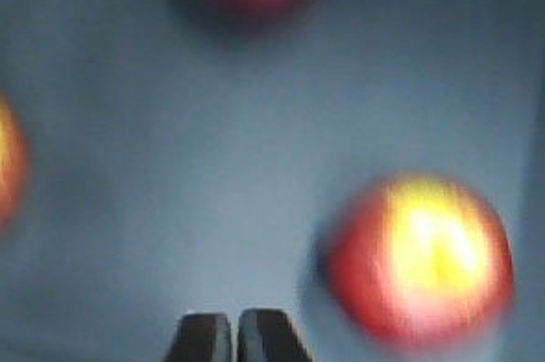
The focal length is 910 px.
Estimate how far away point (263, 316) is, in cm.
11.3
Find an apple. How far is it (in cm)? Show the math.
Location: (420, 255)
Opposite edges: (334, 290), (505, 233)
Span in the image = √((505 - 334)² + (290 - 233)²) = 180 px
Real span ≈ 7.5 cm
Depth = focal length · real span / span in the image = 910 · 7.5 / 180 = 37.9 cm
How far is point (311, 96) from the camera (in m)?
0.458
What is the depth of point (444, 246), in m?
0.367
